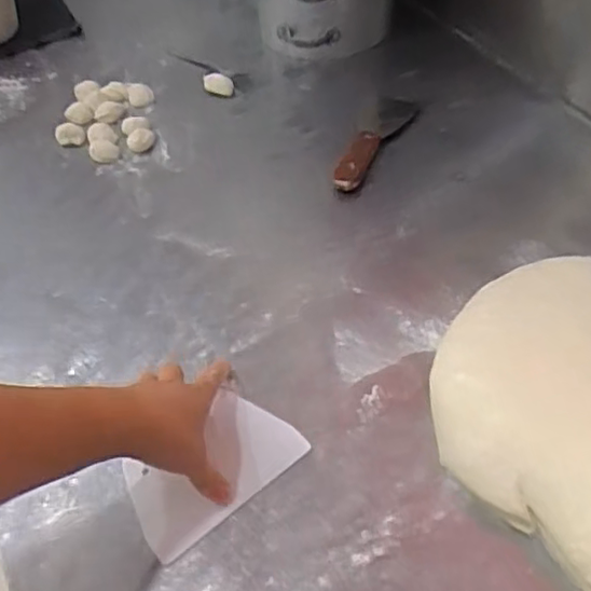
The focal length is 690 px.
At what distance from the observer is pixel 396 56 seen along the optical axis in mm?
967

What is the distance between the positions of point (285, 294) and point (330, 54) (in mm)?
438

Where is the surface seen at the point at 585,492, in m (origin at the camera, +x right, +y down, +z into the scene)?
(0.206, 0.141, 0.506)

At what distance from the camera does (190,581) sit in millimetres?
523

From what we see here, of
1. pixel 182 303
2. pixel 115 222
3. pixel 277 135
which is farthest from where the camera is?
pixel 277 135

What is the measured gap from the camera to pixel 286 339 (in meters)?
0.666

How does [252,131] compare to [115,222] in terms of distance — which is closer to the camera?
[115,222]

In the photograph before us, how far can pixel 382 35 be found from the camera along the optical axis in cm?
107.5

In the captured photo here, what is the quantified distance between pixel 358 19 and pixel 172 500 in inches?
29.65

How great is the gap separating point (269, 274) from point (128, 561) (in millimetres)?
318

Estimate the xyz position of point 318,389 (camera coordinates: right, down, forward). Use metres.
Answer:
(0.021, 0.085, 0.629)

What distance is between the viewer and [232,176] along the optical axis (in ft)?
2.779

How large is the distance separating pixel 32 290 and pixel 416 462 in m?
0.419

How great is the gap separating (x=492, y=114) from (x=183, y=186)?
0.433m

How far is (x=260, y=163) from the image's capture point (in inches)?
34.01

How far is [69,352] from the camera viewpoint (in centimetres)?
67.1

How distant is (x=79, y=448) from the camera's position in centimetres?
45.5

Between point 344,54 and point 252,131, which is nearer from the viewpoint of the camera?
point 252,131

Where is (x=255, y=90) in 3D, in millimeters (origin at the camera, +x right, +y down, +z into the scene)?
(-56, -282, 955)

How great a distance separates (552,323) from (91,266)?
457mm

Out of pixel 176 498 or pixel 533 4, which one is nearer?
pixel 176 498

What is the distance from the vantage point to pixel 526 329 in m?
0.613

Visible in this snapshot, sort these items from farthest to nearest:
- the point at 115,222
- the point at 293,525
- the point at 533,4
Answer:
the point at 533,4, the point at 115,222, the point at 293,525
